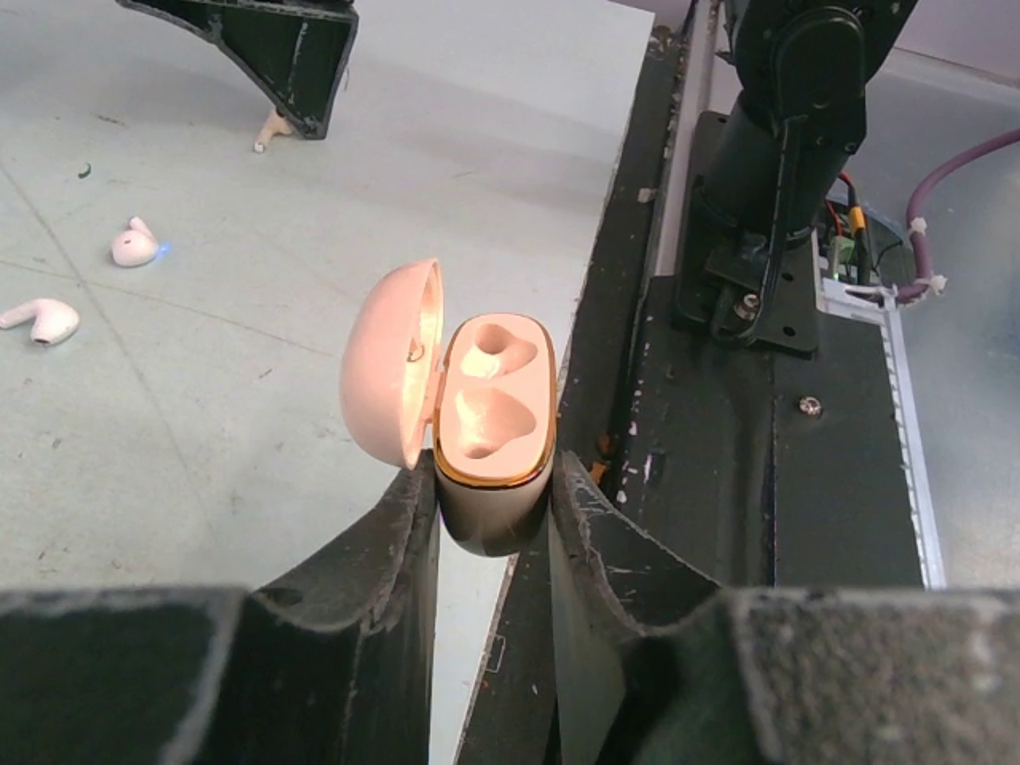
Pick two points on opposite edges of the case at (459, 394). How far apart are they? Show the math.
Physical span ≈ 4.7 cm
Endpoints: (365, 302), (547, 481)
Apparent span = √((547 - 365)² + (481 - 302)²) = 255 px
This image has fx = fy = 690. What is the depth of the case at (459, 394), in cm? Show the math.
Distance = focal length × physical span / apparent span = 690 × 4.7 / 255 = 12.7 cm
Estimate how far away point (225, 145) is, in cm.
36.4
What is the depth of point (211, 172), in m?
0.35
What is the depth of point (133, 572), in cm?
21.9
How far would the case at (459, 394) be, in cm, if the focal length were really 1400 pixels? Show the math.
Distance = focal length × physical span / apparent span = 1400 × 4.7 / 255 = 25.8 cm
